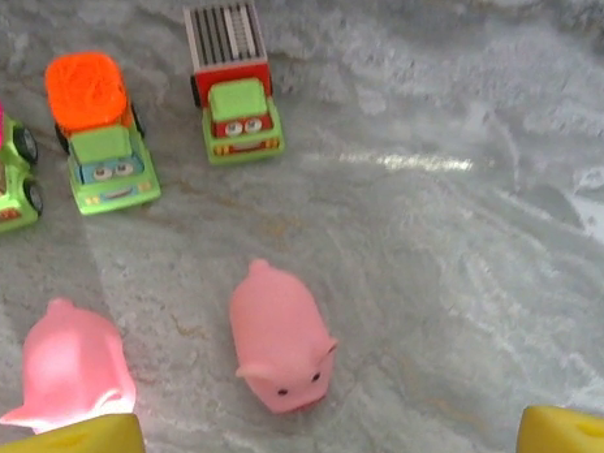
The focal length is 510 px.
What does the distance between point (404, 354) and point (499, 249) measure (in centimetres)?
5.7

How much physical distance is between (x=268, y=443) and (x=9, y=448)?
0.344 feet

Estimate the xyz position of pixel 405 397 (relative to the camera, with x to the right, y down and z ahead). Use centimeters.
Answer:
(3.6, 6.0, 17.5)

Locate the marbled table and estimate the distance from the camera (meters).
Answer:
[494,190], 0.204 meters

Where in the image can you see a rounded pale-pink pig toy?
(283, 349)

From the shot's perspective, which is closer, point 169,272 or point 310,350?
point 310,350

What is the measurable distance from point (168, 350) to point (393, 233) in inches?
3.69

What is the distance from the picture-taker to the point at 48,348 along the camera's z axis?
155mm

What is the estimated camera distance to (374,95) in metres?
0.22

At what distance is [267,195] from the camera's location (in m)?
0.20

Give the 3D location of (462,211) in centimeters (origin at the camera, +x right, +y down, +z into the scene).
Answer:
(6.4, -0.6, 20.0)

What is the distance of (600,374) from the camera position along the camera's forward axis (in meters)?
0.18

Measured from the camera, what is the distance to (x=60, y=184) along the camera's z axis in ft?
0.66

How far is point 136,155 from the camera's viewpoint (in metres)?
0.18

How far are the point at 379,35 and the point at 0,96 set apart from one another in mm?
163

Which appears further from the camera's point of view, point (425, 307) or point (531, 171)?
point (531, 171)

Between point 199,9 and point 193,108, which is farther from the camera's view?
point 193,108

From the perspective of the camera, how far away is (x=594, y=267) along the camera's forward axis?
193mm

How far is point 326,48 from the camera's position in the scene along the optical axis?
0.745ft
